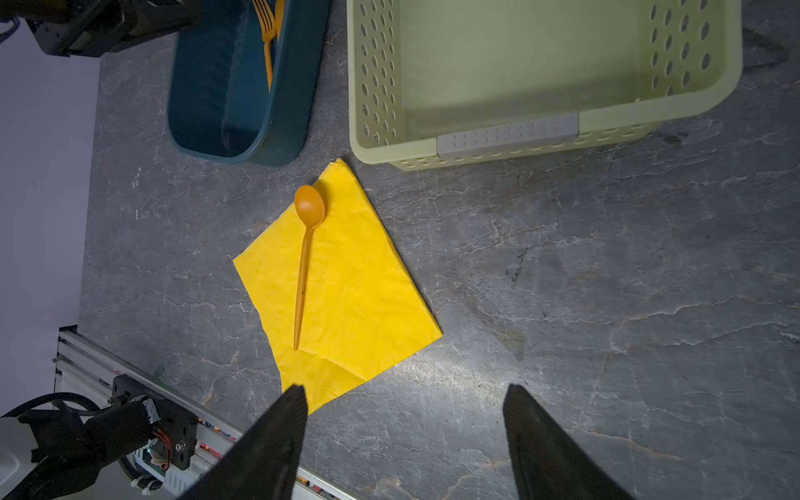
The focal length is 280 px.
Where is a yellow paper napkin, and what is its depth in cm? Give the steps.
Pixel: (368, 320)
Edge pixels: (281, 215), (372, 378)
Size in the image = sqrt((372 - 281)^2 + (378 - 215)^2) = 187 px
True size ≈ 20.1 cm
Distance from the camera = focal length * true size / size in the image = 280 * 20.1 / 187 = 30.1 cm
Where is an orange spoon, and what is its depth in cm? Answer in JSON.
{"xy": [309, 205], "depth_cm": 30.3}
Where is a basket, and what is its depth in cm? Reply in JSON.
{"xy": [481, 80], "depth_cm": 24.8}
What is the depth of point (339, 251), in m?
0.302
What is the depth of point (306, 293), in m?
0.320
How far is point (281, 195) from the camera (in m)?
0.340
